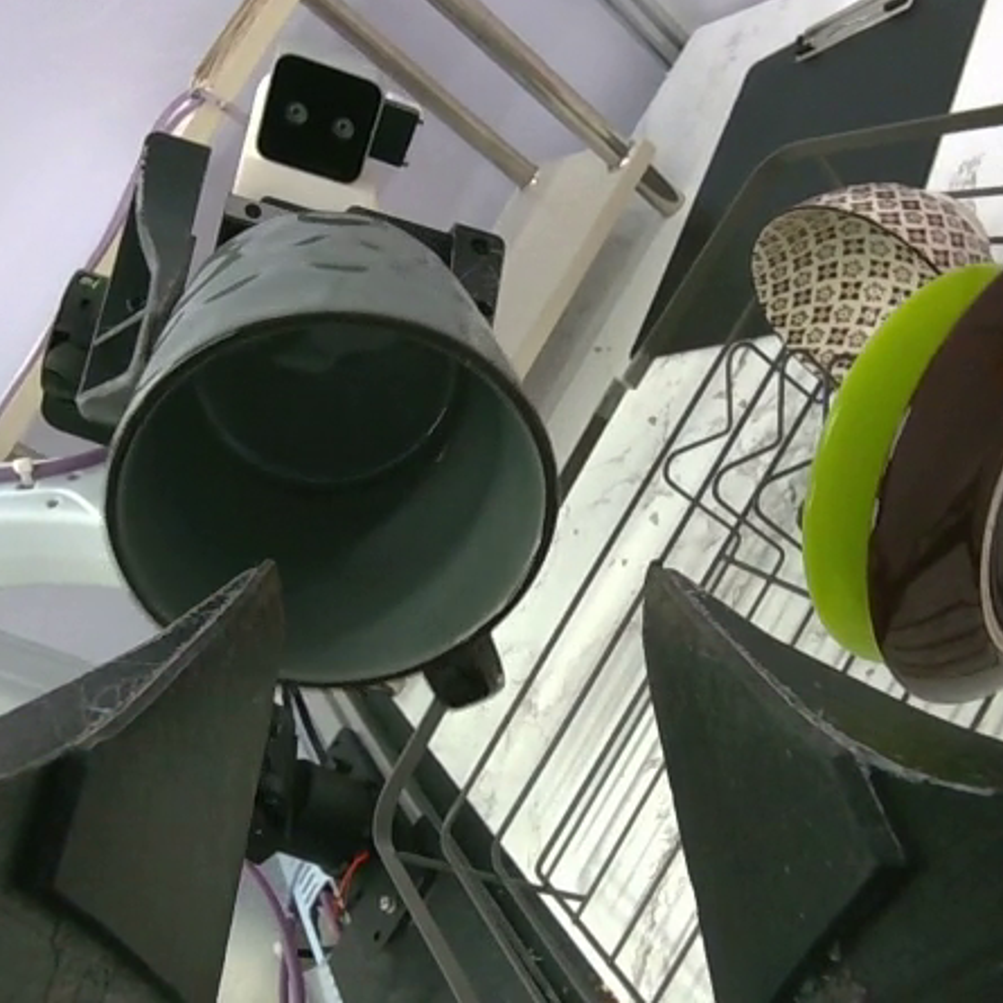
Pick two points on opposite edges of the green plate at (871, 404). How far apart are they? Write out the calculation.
True span: about 12.2 cm
Edge pixels: (826, 627), (933, 278)
Apparent span = sqrt((933 - 826)^2 + (627 - 278)^2) = 365 px
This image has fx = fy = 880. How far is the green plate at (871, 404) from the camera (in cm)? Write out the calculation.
Depth = focal length * true span / apparent span = 880 * 12.2 / 365 = 29.4 cm
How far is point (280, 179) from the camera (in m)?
0.33
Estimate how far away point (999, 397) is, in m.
0.25
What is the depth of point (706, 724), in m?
0.11
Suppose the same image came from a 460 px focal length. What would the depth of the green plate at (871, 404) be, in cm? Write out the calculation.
Depth = focal length * true span / apparent span = 460 * 12.2 / 365 = 15.4 cm
